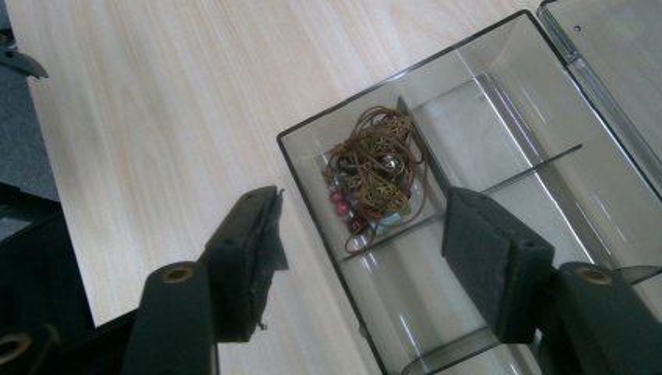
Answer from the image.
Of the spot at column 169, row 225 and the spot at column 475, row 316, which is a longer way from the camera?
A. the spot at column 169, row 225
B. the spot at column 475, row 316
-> A. the spot at column 169, row 225
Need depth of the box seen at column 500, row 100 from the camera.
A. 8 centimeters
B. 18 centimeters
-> B. 18 centimeters
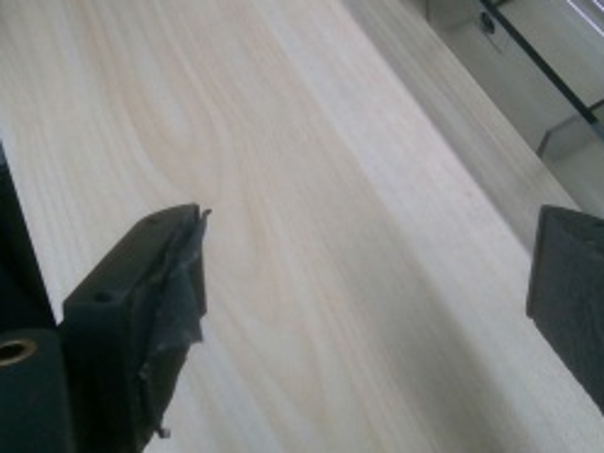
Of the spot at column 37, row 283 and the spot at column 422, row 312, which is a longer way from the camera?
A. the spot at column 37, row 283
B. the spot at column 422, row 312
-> A. the spot at column 37, row 283
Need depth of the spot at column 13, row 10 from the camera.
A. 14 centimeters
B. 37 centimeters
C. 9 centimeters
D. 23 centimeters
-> D. 23 centimeters
